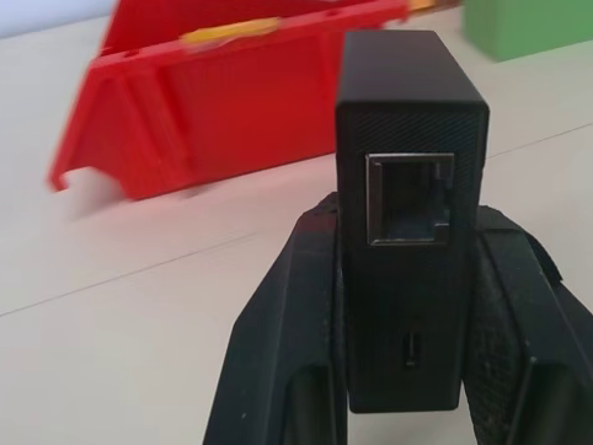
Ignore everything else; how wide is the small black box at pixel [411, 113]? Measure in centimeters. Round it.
I'd say 2 centimeters.
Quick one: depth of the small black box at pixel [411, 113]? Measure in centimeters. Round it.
Around 6 centimeters.
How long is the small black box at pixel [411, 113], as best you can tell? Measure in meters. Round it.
It measures roughly 0.07 meters.
